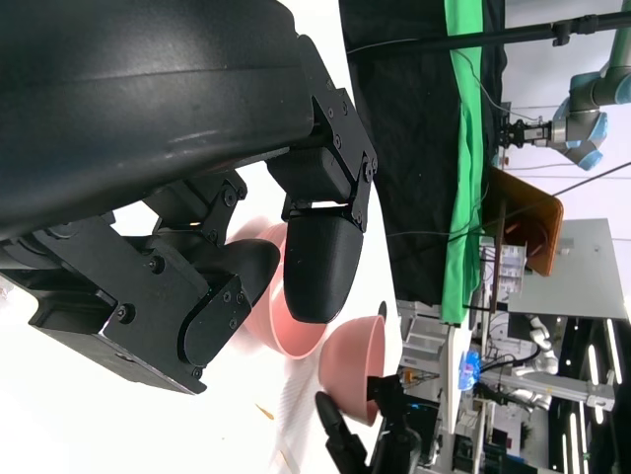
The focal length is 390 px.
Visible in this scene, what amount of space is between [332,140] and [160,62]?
0.065m

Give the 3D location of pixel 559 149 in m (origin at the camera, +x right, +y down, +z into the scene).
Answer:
(0.794, -0.291, 1.289)

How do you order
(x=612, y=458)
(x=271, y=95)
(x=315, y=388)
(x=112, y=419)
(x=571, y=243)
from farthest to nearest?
(x=612, y=458) > (x=571, y=243) > (x=315, y=388) > (x=112, y=419) > (x=271, y=95)

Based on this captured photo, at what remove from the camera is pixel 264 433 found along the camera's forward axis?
39.7cm

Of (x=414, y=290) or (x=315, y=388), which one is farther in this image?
(x=414, y=290)

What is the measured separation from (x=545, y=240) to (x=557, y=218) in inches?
2.81

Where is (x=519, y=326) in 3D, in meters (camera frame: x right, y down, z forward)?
(1.629, 0.733, 3.193)

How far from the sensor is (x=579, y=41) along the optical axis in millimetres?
1421

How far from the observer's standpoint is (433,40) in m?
0.716

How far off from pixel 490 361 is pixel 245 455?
302.5 cm

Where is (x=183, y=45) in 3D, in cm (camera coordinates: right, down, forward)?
(-2.3, -3.3, 6.6)

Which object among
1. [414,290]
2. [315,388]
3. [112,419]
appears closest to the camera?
[112,419]

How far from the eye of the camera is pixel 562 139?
1195 mm

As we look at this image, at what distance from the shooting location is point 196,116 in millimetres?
69

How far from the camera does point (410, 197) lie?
3.222 ft

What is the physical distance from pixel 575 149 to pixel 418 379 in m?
2.365

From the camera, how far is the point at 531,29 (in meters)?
0.638

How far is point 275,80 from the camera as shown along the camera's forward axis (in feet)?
0.284

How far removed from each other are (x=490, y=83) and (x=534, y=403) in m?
2.710

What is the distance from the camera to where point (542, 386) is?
2681 millimetres

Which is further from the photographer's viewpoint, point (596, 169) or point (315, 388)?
point (596, 169)

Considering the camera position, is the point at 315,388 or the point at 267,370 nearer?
the point at 267,370

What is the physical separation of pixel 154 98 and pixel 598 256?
181.1cm
